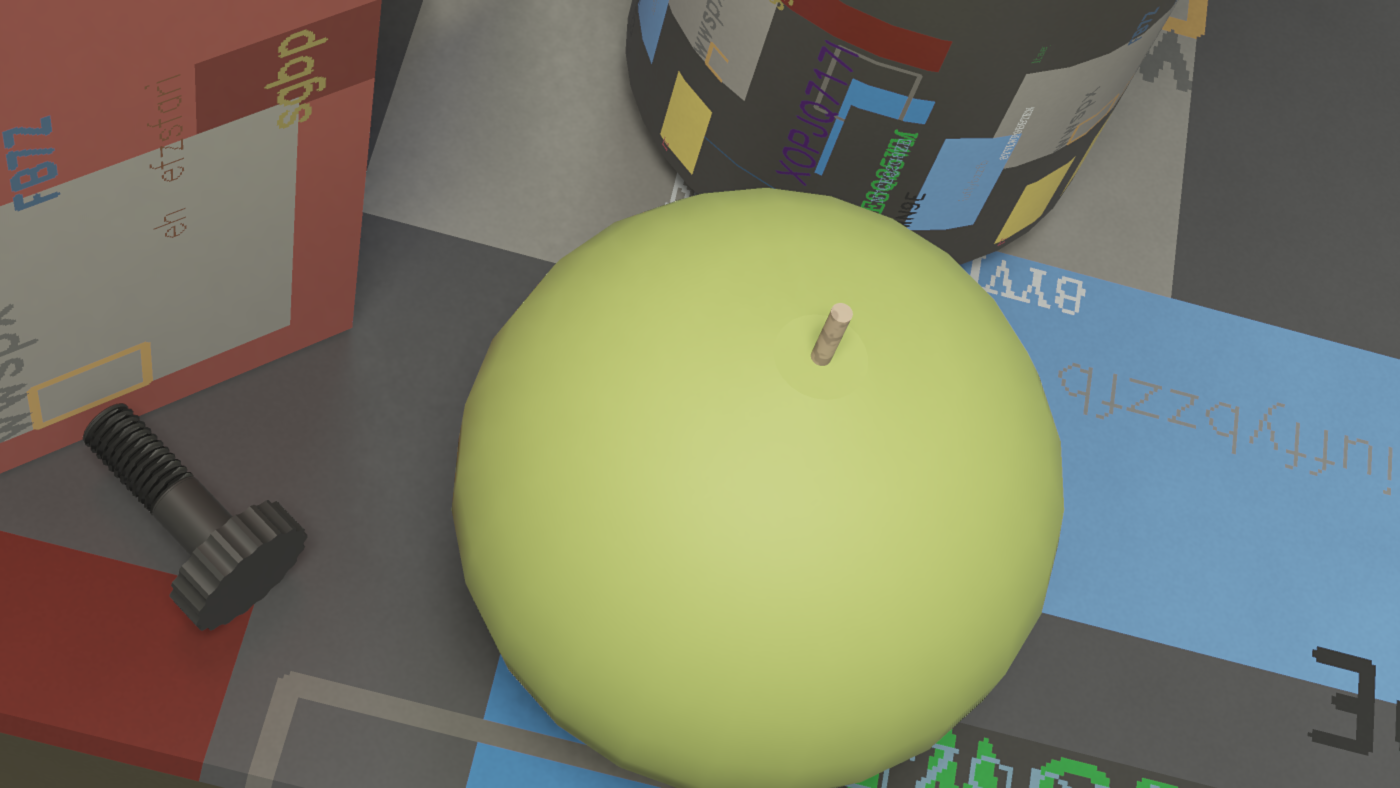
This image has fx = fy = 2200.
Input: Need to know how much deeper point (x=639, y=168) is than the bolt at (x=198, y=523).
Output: 2.2 inches
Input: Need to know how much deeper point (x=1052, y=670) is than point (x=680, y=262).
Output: 2.3 inches
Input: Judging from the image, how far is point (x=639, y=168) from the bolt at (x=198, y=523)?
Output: 3.8 inches
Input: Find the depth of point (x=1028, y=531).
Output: 10.4 inches
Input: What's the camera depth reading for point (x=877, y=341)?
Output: 10.1 inches
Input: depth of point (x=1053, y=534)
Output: 10.7 inches
